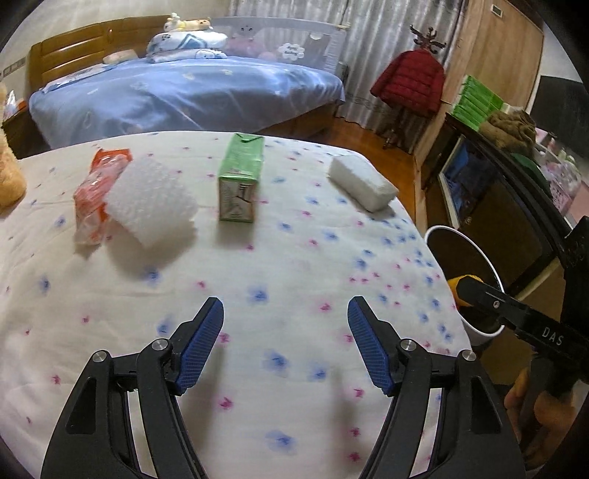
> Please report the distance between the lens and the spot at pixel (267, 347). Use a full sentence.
The camera is separated from the spot at pixel (267, 347) by 13.2 centimetres.
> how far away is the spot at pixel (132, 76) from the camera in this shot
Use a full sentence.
The scene depth at the spot at pixel (132, 76) is 36.0 centimetres.
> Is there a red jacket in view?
Yep.
